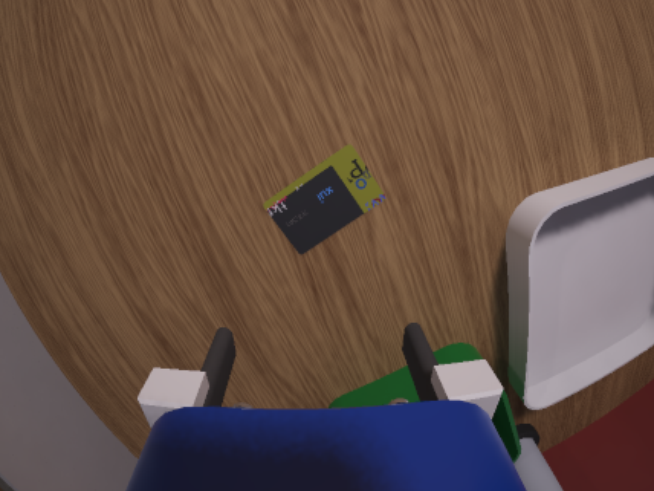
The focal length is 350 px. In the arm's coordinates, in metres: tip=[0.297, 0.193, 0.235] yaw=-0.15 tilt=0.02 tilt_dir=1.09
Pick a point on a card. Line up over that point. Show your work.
Card: at (324, 199)
Going straight down, the gripper lands at: (314, 219)
Offset right in the image ≈ 0.009 m
Offset up in the image ≈ 0.016 m
Image right, in the arm's axes = (cos(yaw), sin(yaw)) = (cos(-0.15), sin(-0.15)) = (0.989, -0.149)
Image up, in the arm's axes = (-sin(yaw), cos(yaw)) = (0.149, 0.989)
Move = offset right * image right + offset up * image up = 0.009 * (0.989, -0.149) + 0.016 * (0.149, 0.989) = (0.011, 0.014) m
New position = tip + move = (0.297, 0.193) + (0.011, 0.014) = (0.308, 0.207) m
Distance to move = sqrt(0.011^2 + 0.014^2) = 0.018 m
Lined up to begin with (within 0.02 m)? 0.018 < 0.02, so yes
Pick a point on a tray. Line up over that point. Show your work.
Tray: at (593, 276)
Going straight down, the gripper lands at: (314, 219)
Offset right in the image ≈ 0.313 m
Offset up in the image ≈ -0.069 m
Image right, in the arm's axes = (cos(yaw), sin(yaw)) = (cos(-0.15), sin(-0.15)) = (0.989, -0.149)
Image up, in the arm's axes = (-sin(yaw), cos(yaw)) = (0.149, 0.989)
Move = offset right * image right + offset up * image up = 0.313 * (0.989, -0.149) + (-0.069) * (0.149, 0.989) = (0.299, -0.115) m
New position = tip + move = (0.297, 0.193) + (0.299, -0.115) = (0.596, 0.078) m
Distance to move = sqrt(0.299^2 + (-0.115)^2) = 0.320 m
Lined up to begin with (within 0.02 m)? 0.320 >= 0.02, so no
